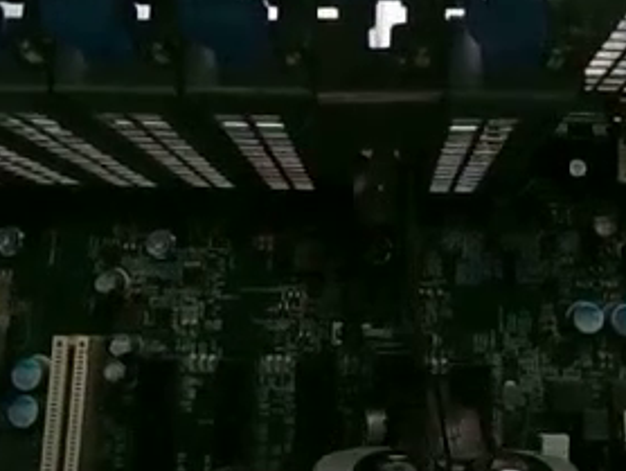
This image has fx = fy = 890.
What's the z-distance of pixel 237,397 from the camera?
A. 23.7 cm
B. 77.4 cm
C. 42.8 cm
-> A. 23.7 cm
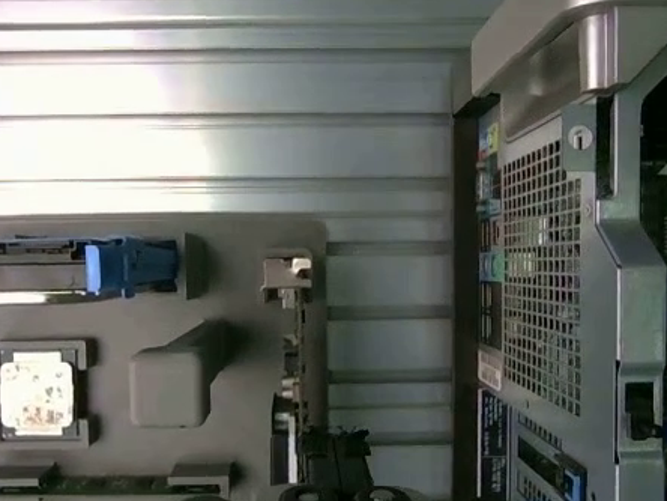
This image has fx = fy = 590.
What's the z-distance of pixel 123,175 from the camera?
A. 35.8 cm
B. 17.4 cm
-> A. 35.8 cm
